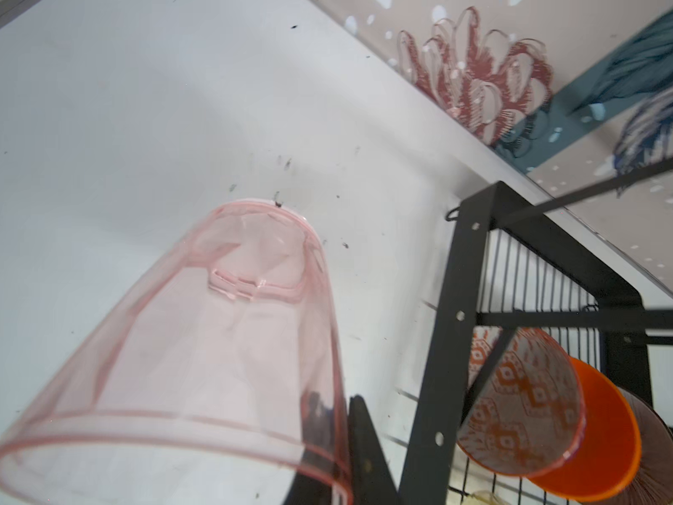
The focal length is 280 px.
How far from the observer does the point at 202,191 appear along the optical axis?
0.25 m

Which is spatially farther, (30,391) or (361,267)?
(361,267)

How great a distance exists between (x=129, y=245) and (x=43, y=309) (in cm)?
6.2

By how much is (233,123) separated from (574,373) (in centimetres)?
34.8

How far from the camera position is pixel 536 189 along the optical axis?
0.47 meters

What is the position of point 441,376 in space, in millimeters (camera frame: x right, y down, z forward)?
(91, 101, 248)

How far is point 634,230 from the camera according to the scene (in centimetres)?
51.6

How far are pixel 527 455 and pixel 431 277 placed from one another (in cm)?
16.8

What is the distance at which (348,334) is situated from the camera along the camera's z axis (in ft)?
0.90

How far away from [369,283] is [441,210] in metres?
0.14

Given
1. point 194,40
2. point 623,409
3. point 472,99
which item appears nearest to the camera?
point 623,409

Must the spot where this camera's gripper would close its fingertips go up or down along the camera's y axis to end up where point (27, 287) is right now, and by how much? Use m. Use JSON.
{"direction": "up", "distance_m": 0.027}

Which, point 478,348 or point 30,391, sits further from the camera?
point 478,348

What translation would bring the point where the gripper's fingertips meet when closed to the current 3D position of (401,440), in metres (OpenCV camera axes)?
(0.061, 0.117, 0.177)

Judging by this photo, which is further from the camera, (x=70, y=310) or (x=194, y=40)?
(x=194, y=40)

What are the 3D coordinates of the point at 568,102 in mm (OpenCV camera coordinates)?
(324, -196, 388)

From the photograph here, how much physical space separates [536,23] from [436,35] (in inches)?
4.56

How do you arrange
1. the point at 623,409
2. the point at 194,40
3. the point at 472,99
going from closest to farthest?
the point at 623,409 < the point at 194,40 < the point at 472,99

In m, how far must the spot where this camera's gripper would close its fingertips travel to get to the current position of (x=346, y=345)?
0.18

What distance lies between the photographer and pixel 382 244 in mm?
315

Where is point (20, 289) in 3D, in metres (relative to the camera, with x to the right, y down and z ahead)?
(-0.211, 0.023, 0.191)

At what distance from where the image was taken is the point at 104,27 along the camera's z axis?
0.25 metres

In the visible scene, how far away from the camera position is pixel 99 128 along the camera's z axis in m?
0.23

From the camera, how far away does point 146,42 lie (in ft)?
0.86

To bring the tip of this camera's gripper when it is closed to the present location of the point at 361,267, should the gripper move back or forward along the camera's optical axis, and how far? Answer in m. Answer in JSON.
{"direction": "forward", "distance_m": 0.202}

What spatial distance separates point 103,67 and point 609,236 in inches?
31.20

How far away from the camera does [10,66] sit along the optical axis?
21.8cm
